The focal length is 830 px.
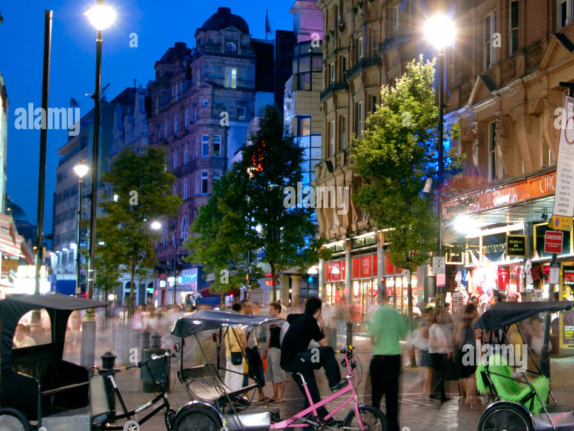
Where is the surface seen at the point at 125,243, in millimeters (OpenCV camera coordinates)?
(-7210, 1270, 37231)

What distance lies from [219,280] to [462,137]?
27.7 metres

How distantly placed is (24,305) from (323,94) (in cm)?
4241

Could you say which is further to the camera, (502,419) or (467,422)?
(467,422)

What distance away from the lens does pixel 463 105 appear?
3274 cm

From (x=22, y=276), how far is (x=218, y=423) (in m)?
54.9

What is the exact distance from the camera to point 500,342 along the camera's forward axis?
12409 millimetres

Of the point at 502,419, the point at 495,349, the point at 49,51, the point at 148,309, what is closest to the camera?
the point at 502,419

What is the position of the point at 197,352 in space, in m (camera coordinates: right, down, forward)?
(-2.16, 3.29, 20.01)

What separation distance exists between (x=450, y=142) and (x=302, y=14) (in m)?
42.0

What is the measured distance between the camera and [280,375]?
50.4 ft

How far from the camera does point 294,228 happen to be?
162 feet

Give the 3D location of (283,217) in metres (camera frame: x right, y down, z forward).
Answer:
(-0.23, 0.11, 49.48)

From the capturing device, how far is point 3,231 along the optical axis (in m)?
29.8

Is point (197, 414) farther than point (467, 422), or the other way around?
point (467, 422)

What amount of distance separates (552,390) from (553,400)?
595 centimetres

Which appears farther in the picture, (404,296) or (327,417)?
(404,296)

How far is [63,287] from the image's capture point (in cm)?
7176

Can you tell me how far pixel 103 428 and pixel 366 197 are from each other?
70.6 feet

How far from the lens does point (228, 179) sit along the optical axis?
51.7 m

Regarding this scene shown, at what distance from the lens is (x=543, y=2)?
2684 cm

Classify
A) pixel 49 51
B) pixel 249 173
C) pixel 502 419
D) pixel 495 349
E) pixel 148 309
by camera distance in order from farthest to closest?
pixel 249 173 → pixel 148 309 → pixel 49 51 → pixel 495 349 → pixel 502 419

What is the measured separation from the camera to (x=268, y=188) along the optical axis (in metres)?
49.4
